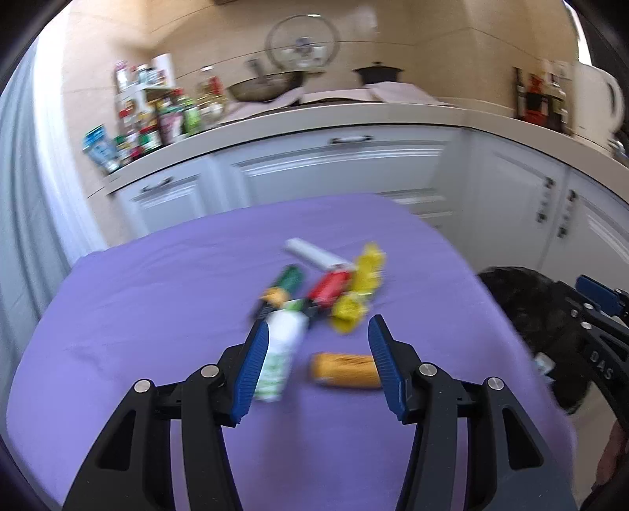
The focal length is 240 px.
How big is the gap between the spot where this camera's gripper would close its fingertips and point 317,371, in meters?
0.044

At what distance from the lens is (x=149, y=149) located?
560 millimetres

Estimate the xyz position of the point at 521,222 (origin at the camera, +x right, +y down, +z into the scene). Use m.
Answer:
(0.556, -0.115, 0.474)

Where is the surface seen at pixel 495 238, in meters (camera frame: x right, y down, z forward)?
(0.558, -0.080, 0.604)

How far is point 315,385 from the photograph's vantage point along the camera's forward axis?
0.162 metres

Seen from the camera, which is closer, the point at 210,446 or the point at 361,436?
the point at 210,446

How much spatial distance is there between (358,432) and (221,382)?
107 millimetres

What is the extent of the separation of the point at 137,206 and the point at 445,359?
2.840 feet

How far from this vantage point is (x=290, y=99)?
57.4 centimetres

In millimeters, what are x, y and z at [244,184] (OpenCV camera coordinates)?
(-211, -230, 649)

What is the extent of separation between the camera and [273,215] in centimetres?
39.7

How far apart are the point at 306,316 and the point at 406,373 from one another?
0.130 metres

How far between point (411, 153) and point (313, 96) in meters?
0.337

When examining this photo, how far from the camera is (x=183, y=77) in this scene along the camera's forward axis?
0.770 meters

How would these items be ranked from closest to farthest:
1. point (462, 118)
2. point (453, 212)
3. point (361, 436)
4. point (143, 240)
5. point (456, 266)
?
point (361, 436), point (456, 266), point (143, 240), point (462, 118), point (453, 212)

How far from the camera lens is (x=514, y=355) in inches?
5.56

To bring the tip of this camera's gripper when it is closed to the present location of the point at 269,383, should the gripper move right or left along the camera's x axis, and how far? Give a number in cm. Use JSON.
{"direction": "left", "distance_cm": 3.1}

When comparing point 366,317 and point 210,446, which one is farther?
point 366,317

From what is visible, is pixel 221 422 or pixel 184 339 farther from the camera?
pixel 184 339

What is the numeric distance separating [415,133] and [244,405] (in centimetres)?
74.8

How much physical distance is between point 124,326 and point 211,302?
13.4 centimetres

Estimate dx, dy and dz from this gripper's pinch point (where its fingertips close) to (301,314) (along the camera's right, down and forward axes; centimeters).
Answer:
(-1.3, 0.7, 6.7)

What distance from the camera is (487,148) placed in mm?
532

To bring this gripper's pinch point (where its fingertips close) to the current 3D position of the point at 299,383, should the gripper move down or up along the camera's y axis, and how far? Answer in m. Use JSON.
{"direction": "down", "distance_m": 0.054}

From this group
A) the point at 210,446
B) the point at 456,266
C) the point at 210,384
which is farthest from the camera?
the point at 456,266

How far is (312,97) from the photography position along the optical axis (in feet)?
1.887

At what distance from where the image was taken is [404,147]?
0.620 meters
